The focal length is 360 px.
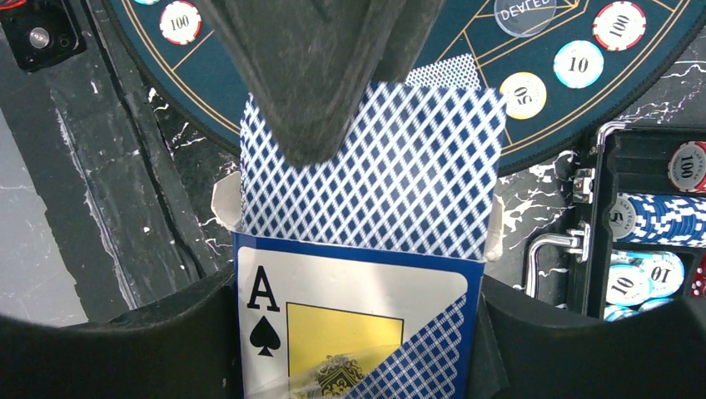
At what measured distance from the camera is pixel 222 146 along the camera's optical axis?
34.1 centimetres

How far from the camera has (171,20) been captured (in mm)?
335

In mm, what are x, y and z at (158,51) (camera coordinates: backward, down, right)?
(-340, -145, -186)

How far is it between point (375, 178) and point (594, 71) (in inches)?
12.39

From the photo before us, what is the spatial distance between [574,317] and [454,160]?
39mm

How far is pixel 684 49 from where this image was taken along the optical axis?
0.299 metres

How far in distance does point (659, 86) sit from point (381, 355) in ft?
1.190

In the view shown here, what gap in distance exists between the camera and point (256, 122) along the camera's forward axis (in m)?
0.090

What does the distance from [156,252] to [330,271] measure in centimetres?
33.4

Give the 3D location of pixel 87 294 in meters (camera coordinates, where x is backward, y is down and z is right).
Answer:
(-0.366, 0.094, -0.273)

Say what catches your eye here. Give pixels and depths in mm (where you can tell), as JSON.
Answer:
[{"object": "clear dealer disc", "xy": [524, 12]}, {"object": "blue card box", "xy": [354, 320], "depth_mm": 90}]

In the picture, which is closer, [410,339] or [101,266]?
[410,339]

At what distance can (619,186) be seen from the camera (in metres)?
0.299

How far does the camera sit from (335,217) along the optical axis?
87mm

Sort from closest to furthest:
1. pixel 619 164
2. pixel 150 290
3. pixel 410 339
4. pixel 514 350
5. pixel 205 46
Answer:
pixel 514 350 < pixel 410 339 < pixel 619 164 < pixel 205 46 < pixel 150 290

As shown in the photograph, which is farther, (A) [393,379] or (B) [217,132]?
(B) [217,132]

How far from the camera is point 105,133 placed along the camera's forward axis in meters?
0.358

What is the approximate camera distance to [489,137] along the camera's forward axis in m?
0.078
